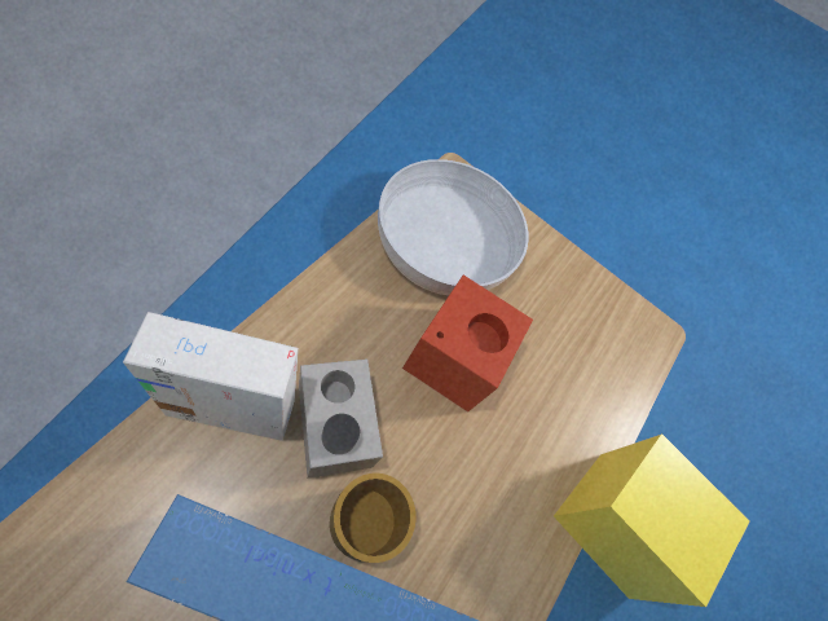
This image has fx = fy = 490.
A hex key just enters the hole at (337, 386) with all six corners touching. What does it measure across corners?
2.3 centimetres

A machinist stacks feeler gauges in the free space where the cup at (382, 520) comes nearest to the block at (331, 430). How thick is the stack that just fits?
1.0 centimetres

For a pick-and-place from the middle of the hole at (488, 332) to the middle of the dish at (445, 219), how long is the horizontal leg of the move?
12.1 centimetres

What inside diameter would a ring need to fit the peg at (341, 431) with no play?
2.3 centimetres

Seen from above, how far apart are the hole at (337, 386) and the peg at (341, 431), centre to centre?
3.3 centimetres

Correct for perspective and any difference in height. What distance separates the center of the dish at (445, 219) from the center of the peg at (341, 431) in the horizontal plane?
21.5 centimetres

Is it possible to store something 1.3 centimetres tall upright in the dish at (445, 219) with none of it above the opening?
yep

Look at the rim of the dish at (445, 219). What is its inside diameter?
13.2 centimetres

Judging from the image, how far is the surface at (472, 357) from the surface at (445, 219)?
17.0 centimetres

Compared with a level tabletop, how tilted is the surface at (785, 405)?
0°

